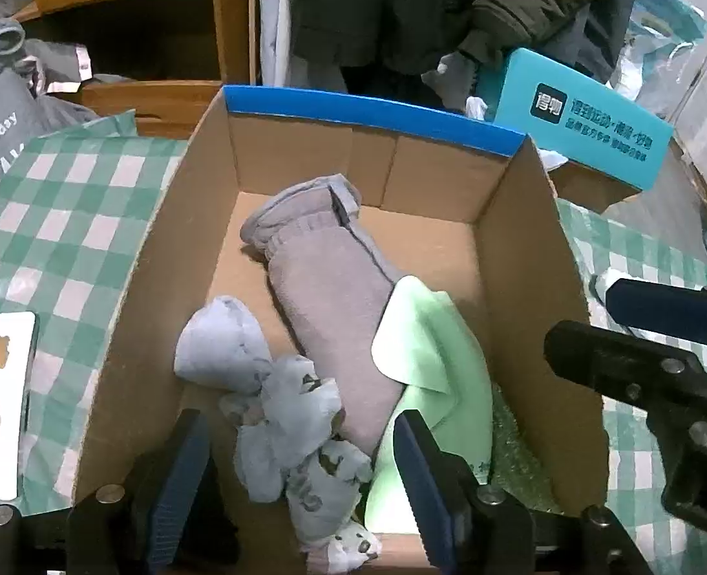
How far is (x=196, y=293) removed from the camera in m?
0.25

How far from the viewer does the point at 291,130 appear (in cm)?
27.7

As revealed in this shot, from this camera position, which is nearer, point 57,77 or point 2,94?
point 2,94

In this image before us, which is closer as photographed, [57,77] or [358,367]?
[358,367]

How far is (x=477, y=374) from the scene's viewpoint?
231mm

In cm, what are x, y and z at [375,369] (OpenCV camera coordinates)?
(1.4, 4.9, 23.3)

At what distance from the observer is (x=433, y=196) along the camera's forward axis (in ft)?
1.07

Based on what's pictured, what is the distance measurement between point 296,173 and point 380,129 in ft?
0.27

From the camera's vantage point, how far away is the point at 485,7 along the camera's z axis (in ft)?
1.40

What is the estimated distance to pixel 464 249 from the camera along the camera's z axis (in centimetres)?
33.7

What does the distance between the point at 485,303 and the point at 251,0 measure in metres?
0.65

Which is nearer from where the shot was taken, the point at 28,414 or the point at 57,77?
the point at 28,414

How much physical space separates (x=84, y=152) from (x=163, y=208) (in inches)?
10.16

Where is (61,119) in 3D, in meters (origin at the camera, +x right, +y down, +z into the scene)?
(-0.572, -0.358, 0.588)

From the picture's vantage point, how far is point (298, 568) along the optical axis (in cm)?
19.4

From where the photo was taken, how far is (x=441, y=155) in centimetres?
28.5

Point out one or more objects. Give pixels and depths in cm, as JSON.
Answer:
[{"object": "teal box", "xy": [585, 129], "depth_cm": 49.6}, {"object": "grey sock", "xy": [334, 298], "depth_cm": 24.4}, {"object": "tablecloth", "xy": [42, 238], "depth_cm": 28.9}, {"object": "black sock", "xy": [205, 516], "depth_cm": 19.6}, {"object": "green cloth", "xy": [436, 369], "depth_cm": 23.0}]

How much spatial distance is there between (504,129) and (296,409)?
234mm
